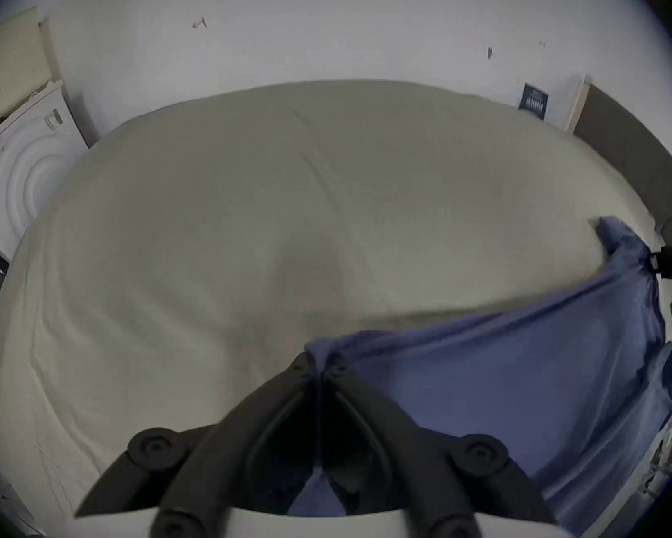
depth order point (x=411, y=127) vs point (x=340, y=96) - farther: Point (x=340, y=96)
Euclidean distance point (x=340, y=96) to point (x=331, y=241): 42.9 cm
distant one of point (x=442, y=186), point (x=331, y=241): Point (x=442, y=186)
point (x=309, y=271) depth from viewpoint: 17.4 cm
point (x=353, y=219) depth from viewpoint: 20.4 cm
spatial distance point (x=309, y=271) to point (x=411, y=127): 31.5 cm
